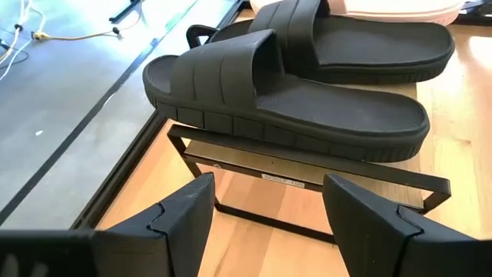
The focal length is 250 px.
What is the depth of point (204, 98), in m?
0.18
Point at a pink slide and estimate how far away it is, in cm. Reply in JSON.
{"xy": [438, 11], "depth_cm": 26.1}
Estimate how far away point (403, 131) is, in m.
0.16
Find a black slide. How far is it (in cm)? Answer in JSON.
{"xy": [223, 88], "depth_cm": 17.2}
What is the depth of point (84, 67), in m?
2.08
